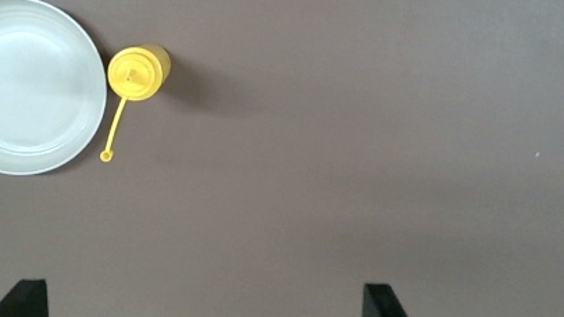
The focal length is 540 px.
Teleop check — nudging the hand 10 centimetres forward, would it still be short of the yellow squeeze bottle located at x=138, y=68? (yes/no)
yes

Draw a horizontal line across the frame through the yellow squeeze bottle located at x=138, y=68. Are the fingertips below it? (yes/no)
yes

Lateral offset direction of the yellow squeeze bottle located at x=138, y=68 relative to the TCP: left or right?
left

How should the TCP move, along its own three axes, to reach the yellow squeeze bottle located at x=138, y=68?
left by 7.8 centimetres, up by 5.1 centimetres and forward by 30.8 centimetres

